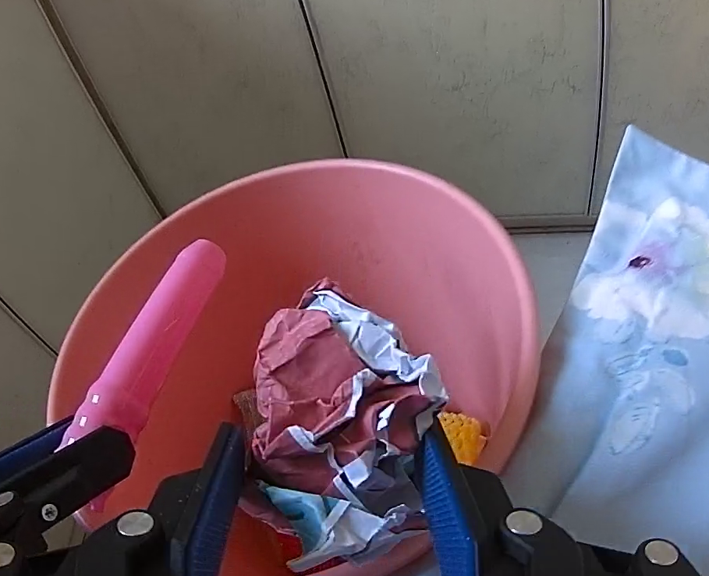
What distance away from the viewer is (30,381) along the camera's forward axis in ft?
1.72

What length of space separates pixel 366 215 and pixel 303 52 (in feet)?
1.45

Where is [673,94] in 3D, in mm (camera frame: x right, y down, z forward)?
(476, -291, 557)

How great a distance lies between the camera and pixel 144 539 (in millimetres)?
68

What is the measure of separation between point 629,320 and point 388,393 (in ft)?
0.37

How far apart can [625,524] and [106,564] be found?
14.4 cm

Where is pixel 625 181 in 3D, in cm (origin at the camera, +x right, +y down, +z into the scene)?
(13.5, -5.4, 20.9)

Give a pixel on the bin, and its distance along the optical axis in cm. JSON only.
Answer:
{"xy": [405, 230], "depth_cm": 26.0}

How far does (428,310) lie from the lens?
28.2 centimetres

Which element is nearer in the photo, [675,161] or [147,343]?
[147,343]

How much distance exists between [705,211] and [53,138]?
0.75m

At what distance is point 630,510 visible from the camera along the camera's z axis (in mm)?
123

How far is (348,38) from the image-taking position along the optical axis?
58.3cm

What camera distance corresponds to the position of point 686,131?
1.958ft

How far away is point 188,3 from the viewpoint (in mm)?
546

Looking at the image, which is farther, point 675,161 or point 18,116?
point 18,116

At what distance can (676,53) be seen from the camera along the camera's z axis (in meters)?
0.51

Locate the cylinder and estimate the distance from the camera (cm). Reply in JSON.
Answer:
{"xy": [164, 340], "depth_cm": 16.3}

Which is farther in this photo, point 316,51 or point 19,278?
point 316,51
